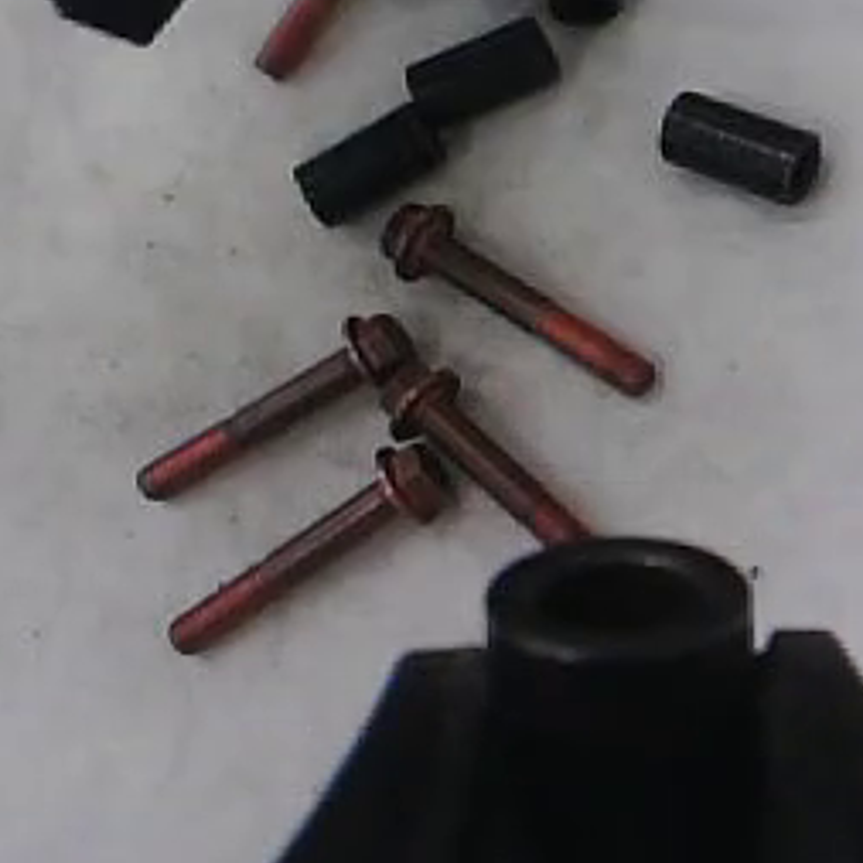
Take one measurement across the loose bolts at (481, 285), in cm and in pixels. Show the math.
True size ~ 7.2 cm
Edge pixels: (394, 219), (630, 398)
Apparent size = sqrt((630 - 394)**2 + (398 - 219)**2) = 296 px
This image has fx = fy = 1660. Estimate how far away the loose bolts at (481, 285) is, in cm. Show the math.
Distance from the camera = focal length * true size / apparent size = 1660 * 7.2 / 296 = 40.4 cm
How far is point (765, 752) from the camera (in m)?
0.098
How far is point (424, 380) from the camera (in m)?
0.383
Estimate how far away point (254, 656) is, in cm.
38.0
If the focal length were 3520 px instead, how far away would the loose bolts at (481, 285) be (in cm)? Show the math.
Distance from the camera = focal length * true size / apparent size = 3520 * 7.2 / 296 = 85.6 cm
